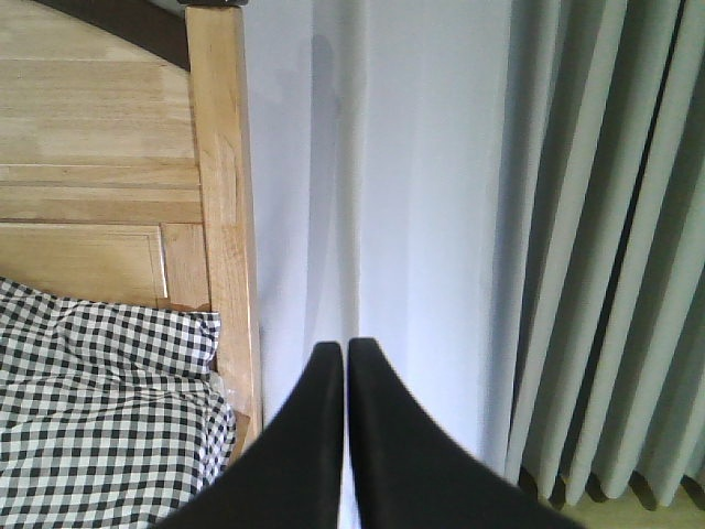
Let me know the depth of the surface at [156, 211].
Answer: Estimated at 80.3 cm.
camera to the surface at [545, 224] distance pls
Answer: Approximately 101.4 cm.
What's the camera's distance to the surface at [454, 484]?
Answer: 6.6 cm from the camera.
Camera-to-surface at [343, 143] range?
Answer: Around 85.8 cm.
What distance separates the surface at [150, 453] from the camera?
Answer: 66.0 cm or so.
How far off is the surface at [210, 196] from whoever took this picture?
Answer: Close to 78.2 cm.
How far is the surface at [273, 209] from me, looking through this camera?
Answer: Roughly 92.7 cm.
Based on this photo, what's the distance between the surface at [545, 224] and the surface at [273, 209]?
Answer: ~50.2 cm
